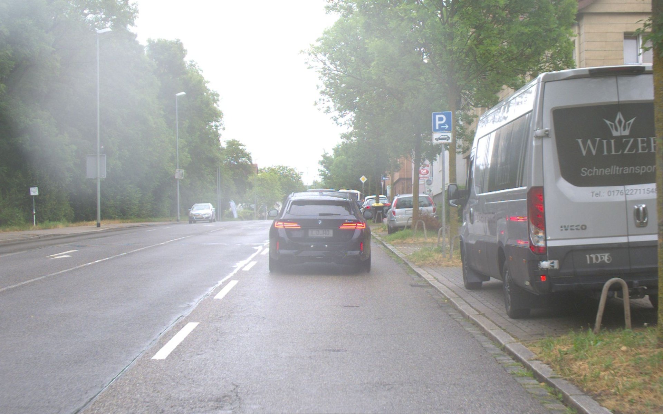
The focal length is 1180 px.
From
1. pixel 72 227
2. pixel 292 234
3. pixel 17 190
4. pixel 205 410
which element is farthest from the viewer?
pixel 17 190

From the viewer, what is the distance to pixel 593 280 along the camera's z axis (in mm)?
11767

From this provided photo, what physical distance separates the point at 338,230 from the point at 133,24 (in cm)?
5128

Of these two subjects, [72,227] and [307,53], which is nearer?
[307,53]

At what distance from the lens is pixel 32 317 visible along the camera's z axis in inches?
544

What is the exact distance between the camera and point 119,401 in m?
8.53

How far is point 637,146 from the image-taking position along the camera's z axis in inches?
462

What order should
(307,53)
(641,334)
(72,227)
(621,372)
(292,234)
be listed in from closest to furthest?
(621,372) < (641,334) < (292,234) < (307,53) < (72,227)

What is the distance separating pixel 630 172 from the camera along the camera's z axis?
11.8 metres

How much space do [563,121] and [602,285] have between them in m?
1.66

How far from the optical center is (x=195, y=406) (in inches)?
330

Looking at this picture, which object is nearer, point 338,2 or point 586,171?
point 586,171

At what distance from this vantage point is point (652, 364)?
911 centimetres

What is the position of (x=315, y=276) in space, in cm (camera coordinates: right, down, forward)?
(-24, 129, 2089)

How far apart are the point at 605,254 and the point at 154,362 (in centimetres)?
456

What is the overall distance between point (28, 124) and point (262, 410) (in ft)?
193

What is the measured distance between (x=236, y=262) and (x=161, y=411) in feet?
55.2

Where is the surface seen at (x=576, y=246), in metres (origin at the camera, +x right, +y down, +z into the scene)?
(2.47, 0.44, 11.81)

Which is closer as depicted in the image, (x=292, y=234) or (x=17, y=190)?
(x=292, y=234)

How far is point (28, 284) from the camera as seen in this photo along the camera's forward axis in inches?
737

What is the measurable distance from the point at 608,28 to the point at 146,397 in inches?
1173

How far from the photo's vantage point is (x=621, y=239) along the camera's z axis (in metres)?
11.8

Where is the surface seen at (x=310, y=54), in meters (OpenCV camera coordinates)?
(-0.58, -4.44, 35.61)
